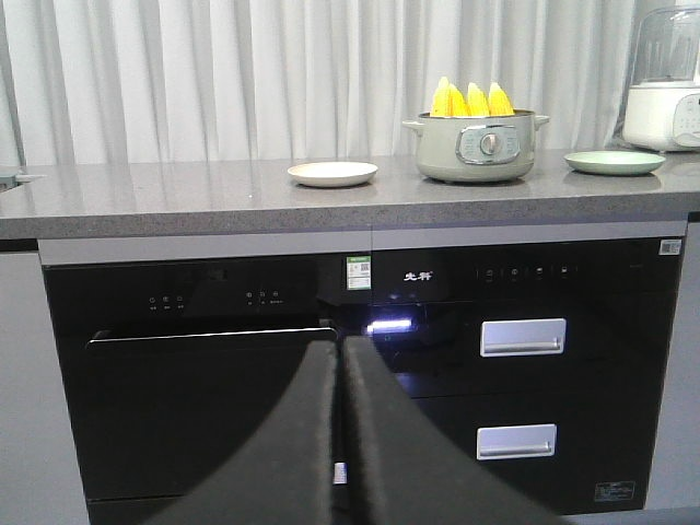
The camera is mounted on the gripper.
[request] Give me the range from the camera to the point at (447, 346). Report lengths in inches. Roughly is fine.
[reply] Roughly 42 inches from the viewpoint.
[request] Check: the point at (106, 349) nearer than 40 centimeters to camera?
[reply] Nope
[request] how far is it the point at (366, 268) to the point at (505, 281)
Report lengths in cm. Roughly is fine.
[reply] Approximately 26 centimeters.
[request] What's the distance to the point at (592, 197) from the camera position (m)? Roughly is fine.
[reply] I'd say 0.97 meters.
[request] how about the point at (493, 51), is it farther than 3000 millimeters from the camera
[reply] Nope
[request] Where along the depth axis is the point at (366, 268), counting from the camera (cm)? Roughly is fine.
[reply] Close to 101 centimeters.
